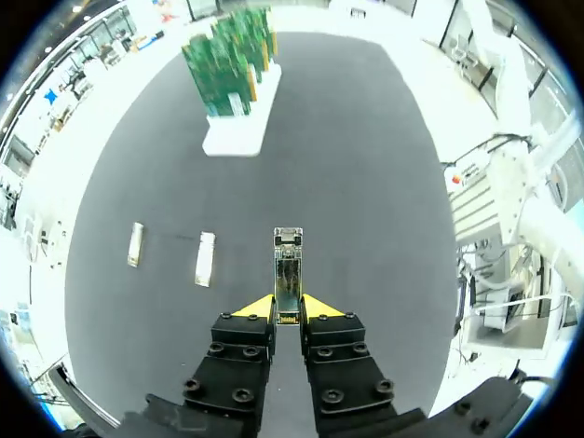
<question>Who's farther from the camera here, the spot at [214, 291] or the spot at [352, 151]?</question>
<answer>spot at [352, 151]</answer>
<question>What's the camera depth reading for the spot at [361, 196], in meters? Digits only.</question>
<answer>0.225</answer>
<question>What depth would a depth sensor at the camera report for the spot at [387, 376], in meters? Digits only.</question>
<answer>0.150</answer>
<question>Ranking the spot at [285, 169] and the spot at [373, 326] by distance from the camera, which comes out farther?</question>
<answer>spot at [285, 169]</answer>
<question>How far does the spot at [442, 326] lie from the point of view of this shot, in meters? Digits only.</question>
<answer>0.165</answer>
